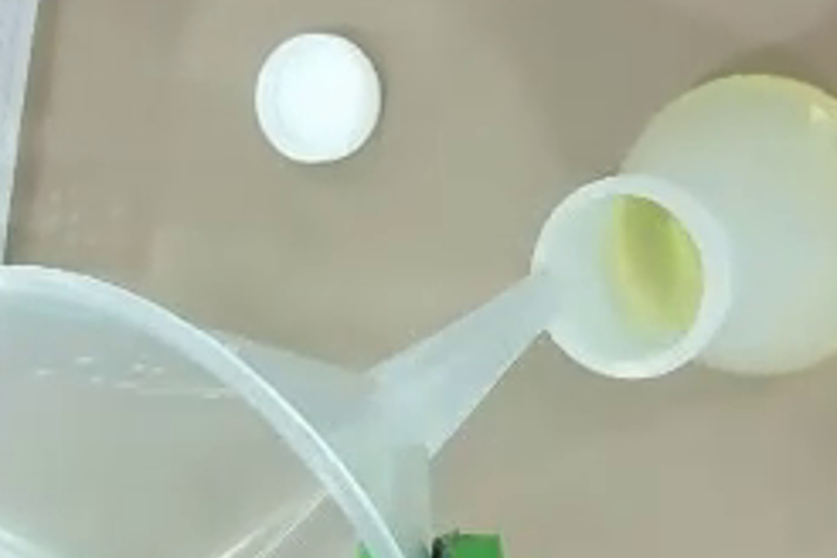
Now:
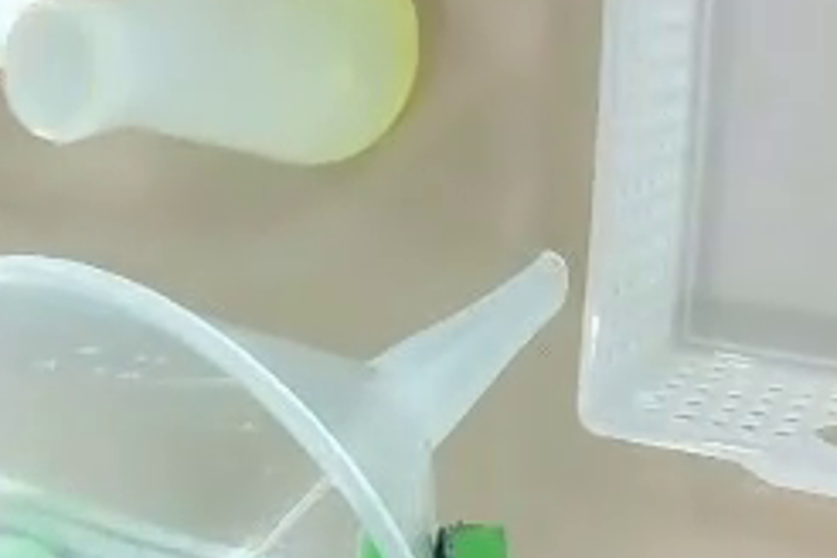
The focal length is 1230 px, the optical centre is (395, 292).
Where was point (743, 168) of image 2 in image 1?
out of view
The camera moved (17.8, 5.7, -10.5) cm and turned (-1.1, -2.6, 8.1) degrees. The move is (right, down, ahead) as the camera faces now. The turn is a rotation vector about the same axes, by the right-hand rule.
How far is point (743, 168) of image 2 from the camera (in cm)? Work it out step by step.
In image 1: out of view, so can't triangulate
Depth ≈ 45.3 cm
